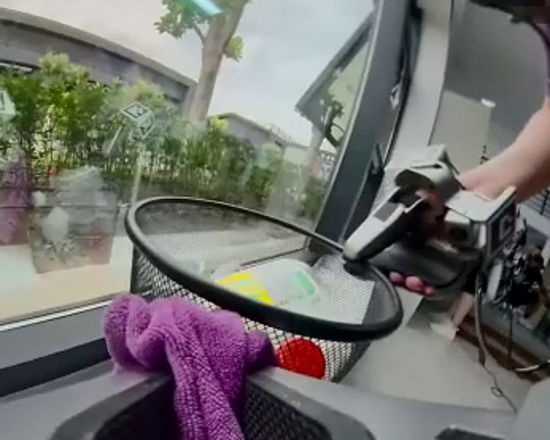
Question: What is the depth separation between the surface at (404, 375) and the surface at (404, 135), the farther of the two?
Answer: 0.531 m.

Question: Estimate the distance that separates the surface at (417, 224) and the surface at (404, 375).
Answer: 1.364 m.

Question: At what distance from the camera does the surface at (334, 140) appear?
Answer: 1.050 m.

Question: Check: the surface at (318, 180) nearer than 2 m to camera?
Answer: Yes.

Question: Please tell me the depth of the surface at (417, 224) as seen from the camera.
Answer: 0.257 m.

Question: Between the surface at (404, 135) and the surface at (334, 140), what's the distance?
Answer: 0.968 m.

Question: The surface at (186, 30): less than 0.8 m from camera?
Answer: Yes.

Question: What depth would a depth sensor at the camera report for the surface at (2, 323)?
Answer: 0.150 m.

